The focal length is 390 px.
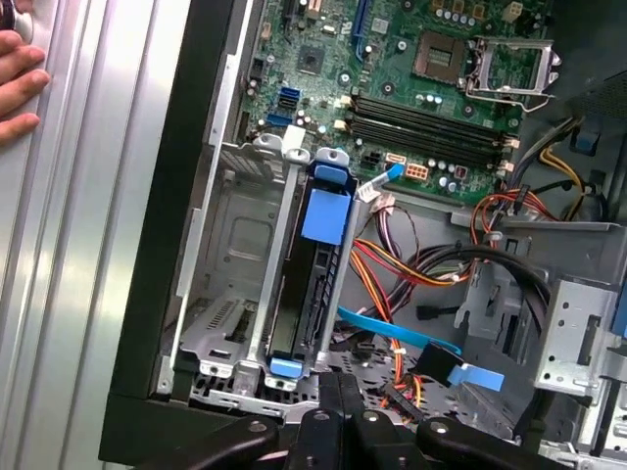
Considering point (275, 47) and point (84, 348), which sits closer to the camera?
point (275, 47)

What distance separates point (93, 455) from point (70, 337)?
0.382 feet

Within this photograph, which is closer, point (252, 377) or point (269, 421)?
point (269, 421)

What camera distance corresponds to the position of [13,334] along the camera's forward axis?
0.352 metres

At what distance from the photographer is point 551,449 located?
0.210 metres

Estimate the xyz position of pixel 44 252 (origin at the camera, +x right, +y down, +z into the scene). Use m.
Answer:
(-0.246, 0.011, 0.350)

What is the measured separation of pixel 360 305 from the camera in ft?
1.184

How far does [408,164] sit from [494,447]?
269 mm

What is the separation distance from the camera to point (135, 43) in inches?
13.56

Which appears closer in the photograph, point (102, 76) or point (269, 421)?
point (269, 421)

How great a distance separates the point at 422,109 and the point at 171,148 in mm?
241

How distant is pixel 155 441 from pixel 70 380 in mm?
229

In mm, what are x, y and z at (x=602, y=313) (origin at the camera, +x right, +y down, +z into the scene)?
(158, 40, 209)

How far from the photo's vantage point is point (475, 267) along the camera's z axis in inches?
12.19

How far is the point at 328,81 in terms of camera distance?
1.101ft

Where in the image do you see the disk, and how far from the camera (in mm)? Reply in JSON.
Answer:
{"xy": [309, 295], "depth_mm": 209}

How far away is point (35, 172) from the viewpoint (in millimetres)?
345

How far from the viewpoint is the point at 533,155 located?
33.7 cm

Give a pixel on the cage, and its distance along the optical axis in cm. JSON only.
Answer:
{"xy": [236, 246], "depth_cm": 35.5}
